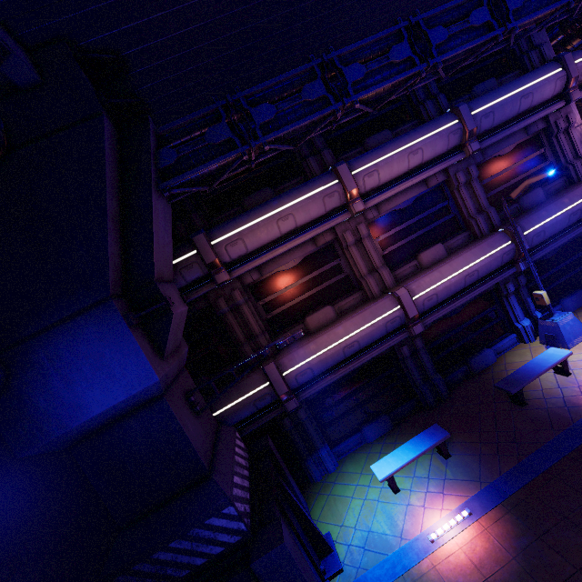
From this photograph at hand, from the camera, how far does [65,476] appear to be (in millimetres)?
6461

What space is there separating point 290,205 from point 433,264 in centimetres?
596

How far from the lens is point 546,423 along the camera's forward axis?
320 inches

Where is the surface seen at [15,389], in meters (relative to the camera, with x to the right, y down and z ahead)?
(-4.85, 1.74, 5.13)

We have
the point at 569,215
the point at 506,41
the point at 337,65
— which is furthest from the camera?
the point at 569,215

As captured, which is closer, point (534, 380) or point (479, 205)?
point (534, 380)

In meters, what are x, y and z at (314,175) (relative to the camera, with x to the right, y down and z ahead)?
(0.80, -3.98, 10.07)

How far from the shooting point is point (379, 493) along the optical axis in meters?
8.66

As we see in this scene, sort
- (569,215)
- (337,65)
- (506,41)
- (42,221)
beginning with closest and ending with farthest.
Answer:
(42,221)
(337,65)
(506,41)
(569,215)

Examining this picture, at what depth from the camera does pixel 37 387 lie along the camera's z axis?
5188 mm

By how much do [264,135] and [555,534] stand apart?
34.6 ft

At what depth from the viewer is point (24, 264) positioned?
5.12 metres

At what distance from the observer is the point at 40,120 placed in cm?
511

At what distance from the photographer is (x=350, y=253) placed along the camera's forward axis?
10.5 metres

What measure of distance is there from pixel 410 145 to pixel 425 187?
198cm

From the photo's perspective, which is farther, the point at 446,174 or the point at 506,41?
the point at 446,174

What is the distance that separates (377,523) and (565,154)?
15300 mm

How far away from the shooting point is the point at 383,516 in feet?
26.1

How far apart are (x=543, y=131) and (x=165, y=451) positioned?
57.1ft

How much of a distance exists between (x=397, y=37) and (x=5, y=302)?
10394 millimetres

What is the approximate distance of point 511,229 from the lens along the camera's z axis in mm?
10461

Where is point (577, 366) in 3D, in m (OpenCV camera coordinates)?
(9.30, 2.43, 9.43)

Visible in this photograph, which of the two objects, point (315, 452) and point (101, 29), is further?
point (315, 452)
